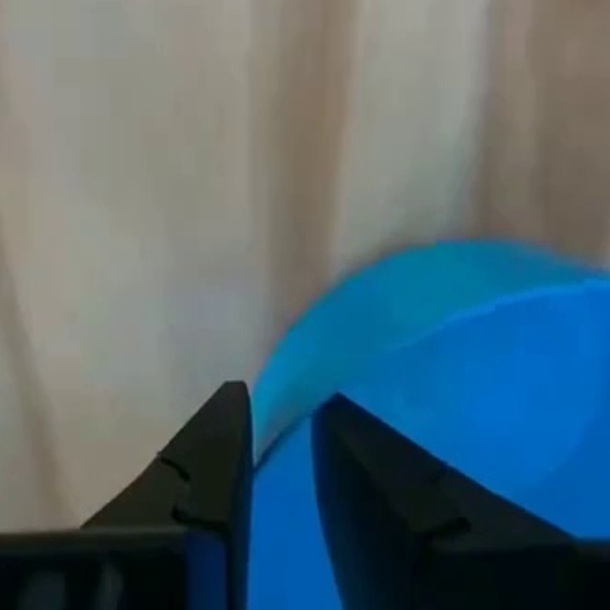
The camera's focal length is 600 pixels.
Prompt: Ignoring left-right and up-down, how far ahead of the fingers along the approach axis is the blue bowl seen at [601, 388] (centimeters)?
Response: 2.8cm

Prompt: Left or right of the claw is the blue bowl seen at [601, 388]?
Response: right

